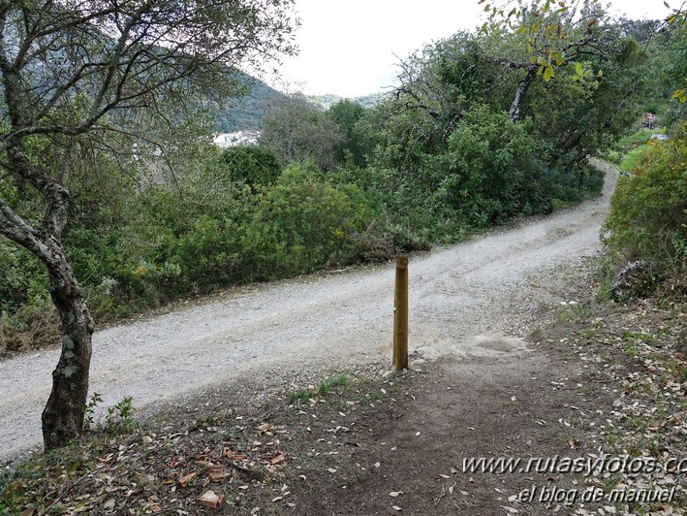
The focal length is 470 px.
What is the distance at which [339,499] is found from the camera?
3.30 metres

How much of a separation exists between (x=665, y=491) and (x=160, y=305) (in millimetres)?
8420

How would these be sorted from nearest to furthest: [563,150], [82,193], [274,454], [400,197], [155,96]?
[274,454], [155,96], [82,193], [400,197], [563,150]

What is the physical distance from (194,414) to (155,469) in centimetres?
131

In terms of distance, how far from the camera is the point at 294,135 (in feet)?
72.5

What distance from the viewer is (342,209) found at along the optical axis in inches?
449

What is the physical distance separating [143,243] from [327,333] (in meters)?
2.90

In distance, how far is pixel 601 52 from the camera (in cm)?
1488

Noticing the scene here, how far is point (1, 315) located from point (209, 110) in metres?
5.83

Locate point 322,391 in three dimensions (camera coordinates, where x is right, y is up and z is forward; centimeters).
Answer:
(-22, -139, 491)

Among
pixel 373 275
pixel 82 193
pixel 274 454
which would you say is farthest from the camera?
pixel 373 275

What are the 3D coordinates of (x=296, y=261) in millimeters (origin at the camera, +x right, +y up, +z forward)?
(-1057, -77, 10714)

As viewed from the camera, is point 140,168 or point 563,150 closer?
point 140,168

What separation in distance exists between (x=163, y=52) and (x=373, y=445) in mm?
4085

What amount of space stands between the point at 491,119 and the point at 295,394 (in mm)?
11725

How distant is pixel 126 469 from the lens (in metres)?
3.67

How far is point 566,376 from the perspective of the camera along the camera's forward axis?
4.99 m

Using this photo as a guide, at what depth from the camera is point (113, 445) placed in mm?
4215

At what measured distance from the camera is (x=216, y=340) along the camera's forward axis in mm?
7241

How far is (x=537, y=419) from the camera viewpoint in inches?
166

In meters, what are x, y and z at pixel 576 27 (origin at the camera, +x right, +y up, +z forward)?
(7.40, 7.32, 14.81)

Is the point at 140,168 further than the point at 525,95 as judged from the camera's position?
No

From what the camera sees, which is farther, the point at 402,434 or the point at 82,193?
the point at 82,193
